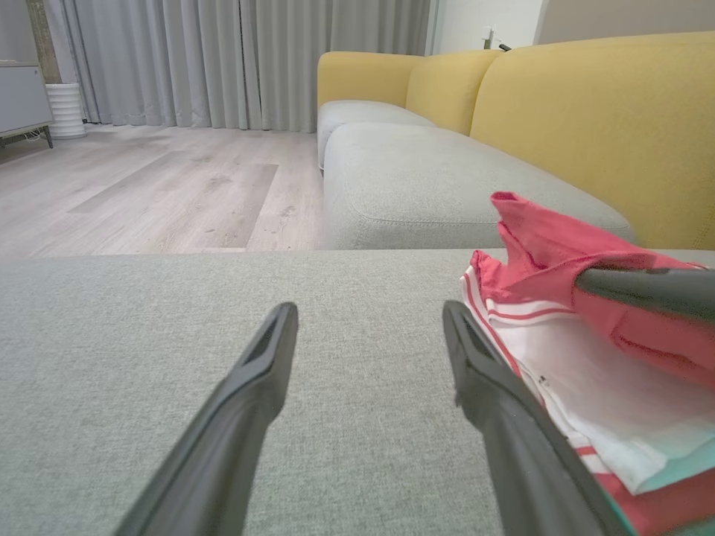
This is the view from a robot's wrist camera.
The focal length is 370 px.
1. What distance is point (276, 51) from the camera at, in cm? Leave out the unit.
318.6
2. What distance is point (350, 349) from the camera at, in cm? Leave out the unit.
22.4
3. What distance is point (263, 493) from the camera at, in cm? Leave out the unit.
14.5
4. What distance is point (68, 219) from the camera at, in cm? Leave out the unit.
134.4
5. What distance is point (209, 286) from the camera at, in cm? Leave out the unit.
29.2
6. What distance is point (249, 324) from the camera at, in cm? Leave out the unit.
24.4
